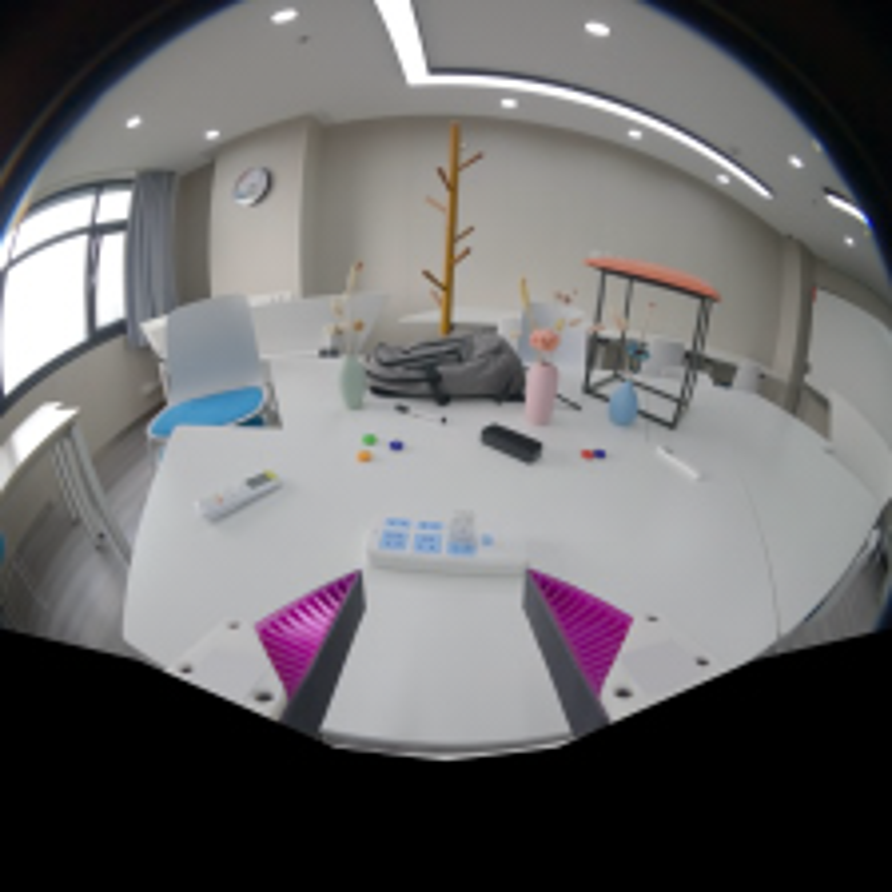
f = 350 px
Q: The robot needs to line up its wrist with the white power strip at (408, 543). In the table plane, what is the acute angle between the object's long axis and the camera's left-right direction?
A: 3°
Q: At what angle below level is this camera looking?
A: 29°
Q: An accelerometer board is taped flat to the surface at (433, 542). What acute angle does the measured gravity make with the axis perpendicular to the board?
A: 1°
